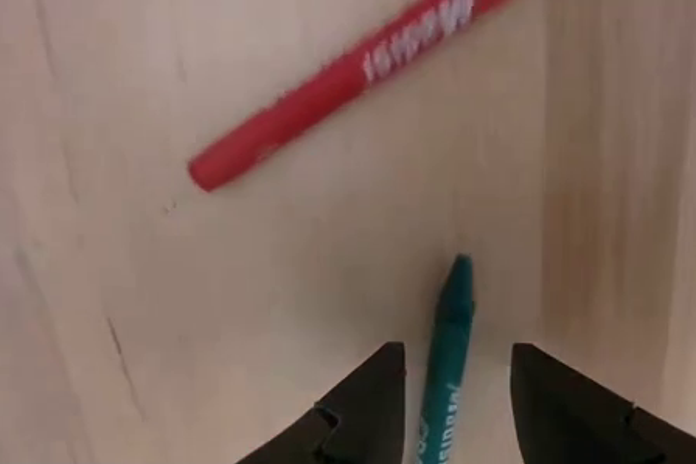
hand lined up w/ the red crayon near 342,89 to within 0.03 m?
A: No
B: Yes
A
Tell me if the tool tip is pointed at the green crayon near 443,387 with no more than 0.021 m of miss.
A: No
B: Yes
B
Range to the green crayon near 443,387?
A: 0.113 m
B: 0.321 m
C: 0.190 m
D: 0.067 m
A
